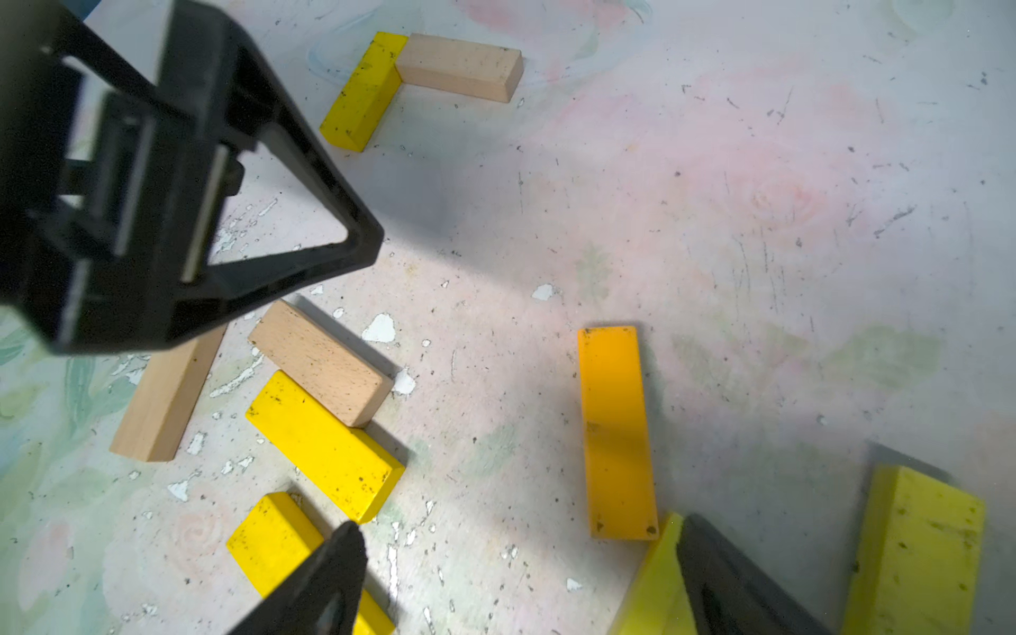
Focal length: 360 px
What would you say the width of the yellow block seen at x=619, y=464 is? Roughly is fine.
About 3 centimetres
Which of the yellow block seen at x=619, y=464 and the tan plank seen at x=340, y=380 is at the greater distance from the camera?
The tan plank
